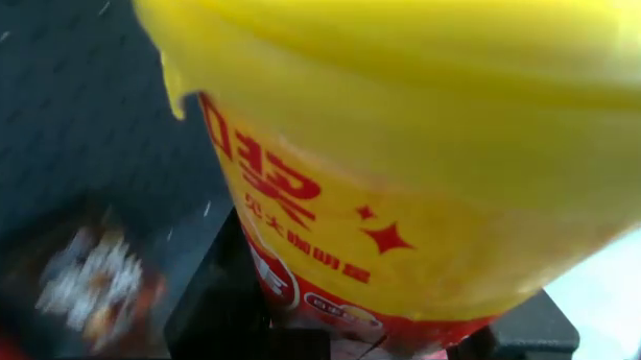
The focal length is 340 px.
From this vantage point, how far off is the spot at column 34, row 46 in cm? 25.6 centimetres.
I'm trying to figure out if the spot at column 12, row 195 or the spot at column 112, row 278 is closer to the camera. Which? The spot at column 12, row 195.
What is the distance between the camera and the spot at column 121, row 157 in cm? 34.1 centimetres.
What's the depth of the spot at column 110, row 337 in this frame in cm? 36.9 centimetres.
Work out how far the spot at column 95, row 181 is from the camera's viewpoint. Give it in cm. 33.3 centimetres.
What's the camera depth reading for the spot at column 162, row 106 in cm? 34.5 centimetres.
